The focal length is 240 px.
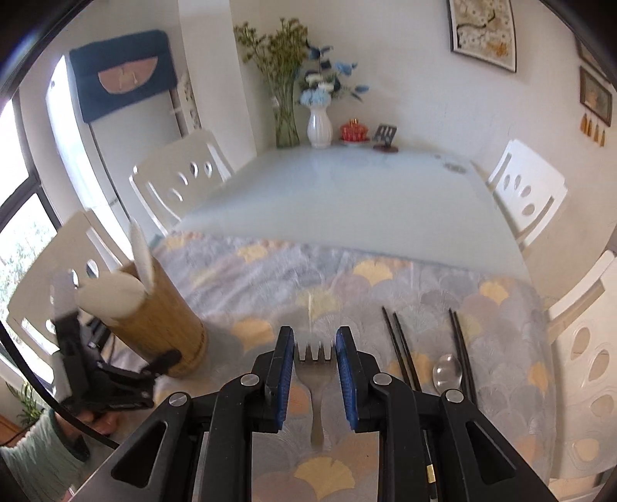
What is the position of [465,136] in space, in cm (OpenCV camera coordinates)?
(58.2, -51.7, 63.5)

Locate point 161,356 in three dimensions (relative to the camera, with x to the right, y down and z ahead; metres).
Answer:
(-0.156, 0.087, 0.203)

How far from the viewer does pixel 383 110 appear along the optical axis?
0.690 metres

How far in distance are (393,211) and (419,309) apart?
245 millimetres

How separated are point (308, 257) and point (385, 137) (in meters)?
0.608

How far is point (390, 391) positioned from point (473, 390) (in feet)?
0.712

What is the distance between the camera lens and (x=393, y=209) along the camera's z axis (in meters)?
0.453

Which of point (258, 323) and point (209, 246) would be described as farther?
point (209, 246)

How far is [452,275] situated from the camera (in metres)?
0.306

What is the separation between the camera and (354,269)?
0.337 metres

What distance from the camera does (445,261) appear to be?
33.8cm

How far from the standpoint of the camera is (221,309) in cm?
31.2

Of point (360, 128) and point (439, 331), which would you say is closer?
point (439, 331)

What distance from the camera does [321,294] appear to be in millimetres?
314

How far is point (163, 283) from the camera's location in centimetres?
20.6

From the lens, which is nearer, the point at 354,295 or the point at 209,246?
the point at 354,295

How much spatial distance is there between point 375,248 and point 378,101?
67.0 centimetres

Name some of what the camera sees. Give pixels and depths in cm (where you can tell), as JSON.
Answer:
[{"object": "pot", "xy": [162, 321], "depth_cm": 19.9}, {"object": "cloth", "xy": [347, 286], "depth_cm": 31.9}, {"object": "spoon", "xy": [447, 371], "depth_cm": 21.8}, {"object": "glass table", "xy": [347, 193]}]
